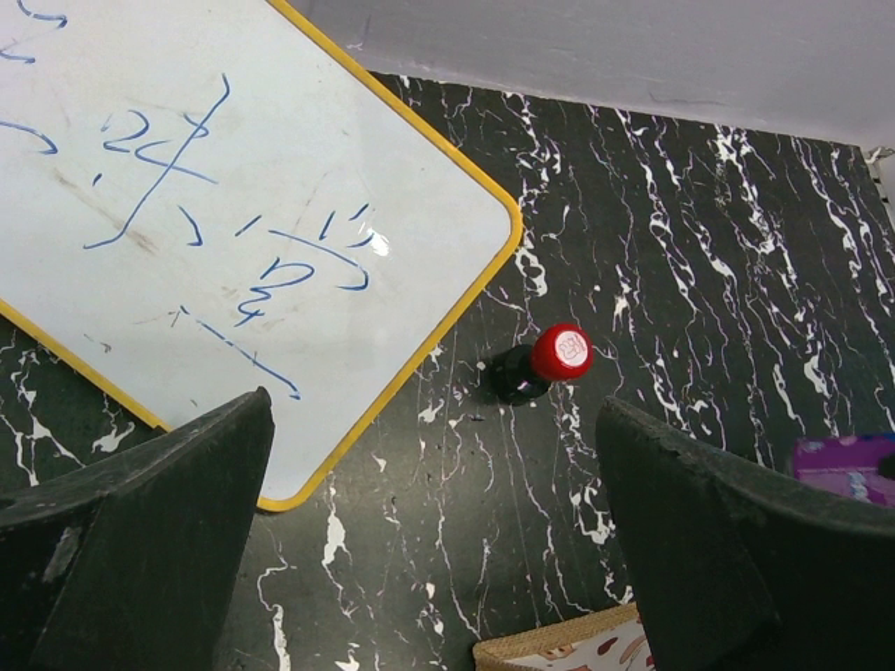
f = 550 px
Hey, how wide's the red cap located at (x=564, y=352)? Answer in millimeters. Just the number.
37

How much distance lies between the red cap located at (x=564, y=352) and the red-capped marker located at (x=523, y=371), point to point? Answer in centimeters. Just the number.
4.3

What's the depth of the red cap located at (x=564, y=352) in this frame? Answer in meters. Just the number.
0.335

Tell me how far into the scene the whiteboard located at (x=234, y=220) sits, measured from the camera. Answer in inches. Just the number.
10.7

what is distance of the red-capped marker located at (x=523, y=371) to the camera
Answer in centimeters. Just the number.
37.0

